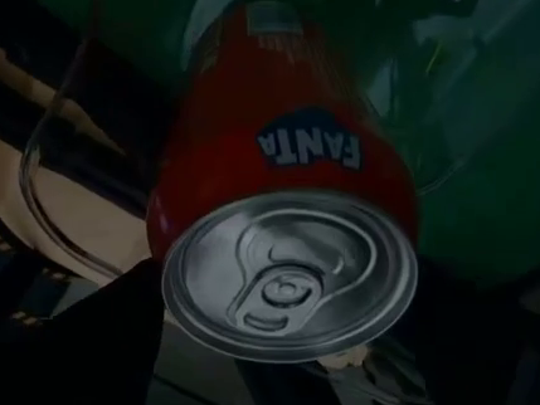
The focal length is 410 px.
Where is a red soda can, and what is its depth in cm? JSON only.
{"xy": [282, 220], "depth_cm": 8.5}
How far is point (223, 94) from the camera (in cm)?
10.0
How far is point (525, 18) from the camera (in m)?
0.162
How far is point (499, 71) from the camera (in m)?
0.176
